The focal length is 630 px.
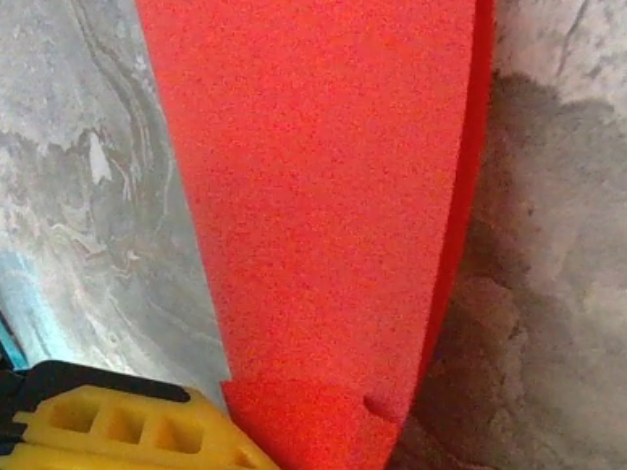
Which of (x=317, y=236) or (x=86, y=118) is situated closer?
(x=317, y=236)

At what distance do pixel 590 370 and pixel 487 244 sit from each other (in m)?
0.020

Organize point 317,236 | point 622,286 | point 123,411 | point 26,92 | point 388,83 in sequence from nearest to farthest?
point 622,286 → point 388,83 → point 317,236 → point 123,411 → point 26,92

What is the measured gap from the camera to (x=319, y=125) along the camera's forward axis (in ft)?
0.357

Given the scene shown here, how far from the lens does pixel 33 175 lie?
307 mm

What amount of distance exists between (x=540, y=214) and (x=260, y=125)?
61 millimetres

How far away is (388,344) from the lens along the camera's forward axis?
104 millimetres

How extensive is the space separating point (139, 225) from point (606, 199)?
15.1 cm

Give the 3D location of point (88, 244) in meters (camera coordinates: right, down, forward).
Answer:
(-0.091, 0.004, 0.249)

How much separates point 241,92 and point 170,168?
48 millimetres

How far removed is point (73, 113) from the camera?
0.232 meters

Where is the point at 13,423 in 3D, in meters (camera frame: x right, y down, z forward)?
(-0.065, 0.041, 0.131)

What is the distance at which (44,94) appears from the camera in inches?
10.23

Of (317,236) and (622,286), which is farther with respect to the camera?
(317,236)

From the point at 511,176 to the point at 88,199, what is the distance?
19.1 centimetres

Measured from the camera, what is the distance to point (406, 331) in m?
0.099

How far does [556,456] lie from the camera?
0.082m

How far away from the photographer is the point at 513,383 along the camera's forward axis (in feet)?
0.281

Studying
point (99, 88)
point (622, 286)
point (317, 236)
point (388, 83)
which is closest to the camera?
point (622, 286)

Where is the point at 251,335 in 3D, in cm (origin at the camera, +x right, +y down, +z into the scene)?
(-1.4, 2.3, 14.4)

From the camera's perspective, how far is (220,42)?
129 millimetres

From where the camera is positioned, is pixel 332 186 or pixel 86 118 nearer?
pixel 332 186

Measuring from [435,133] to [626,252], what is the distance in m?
0.030
